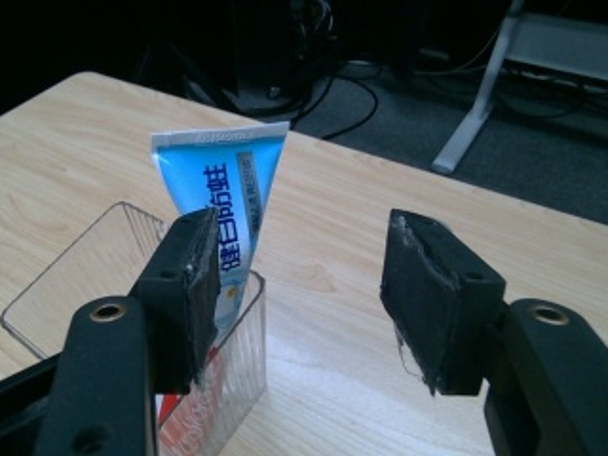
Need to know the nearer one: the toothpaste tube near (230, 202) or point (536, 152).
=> The toothpaste tube near (230, 202).
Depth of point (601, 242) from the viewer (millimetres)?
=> 366 mm.
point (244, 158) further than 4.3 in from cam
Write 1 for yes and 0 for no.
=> 1
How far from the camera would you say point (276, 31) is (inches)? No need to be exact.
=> 58 in.
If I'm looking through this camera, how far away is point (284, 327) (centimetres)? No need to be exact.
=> 31 cm.
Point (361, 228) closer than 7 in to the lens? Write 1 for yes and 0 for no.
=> 0
